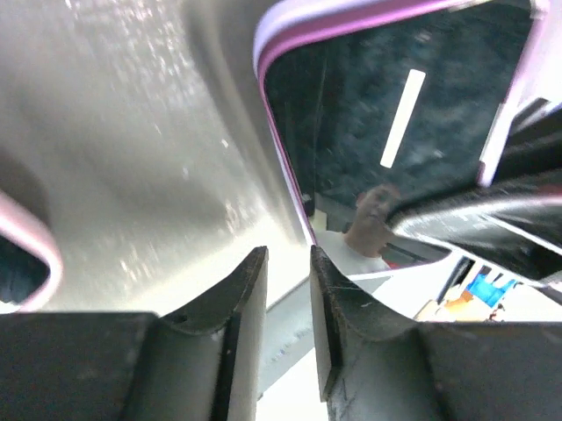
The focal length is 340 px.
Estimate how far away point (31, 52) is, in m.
0.072
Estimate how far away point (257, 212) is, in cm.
15.6
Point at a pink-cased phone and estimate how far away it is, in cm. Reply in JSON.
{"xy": [22, 228], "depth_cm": 8.0}
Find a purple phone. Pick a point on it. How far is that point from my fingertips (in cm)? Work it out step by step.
Where the fingertips would meet: at (287, 255), depth ≈ 14.9 cm
Purple phone: at (387, 92), depth ≈ 10.9 cm
Ahead = object depth - fingertip depth = 10.9 - 14.9 = -4.0 cm
Right of the fingertips ≈ 3.2 cm
Down from the fingertips ≈ -5.7 cm
Straight-line distance = √(ahead² + right² + down²) = √((-4.0)² + 3.2² + (-5.7)²) = 7.7 cm
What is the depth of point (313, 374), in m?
0.377
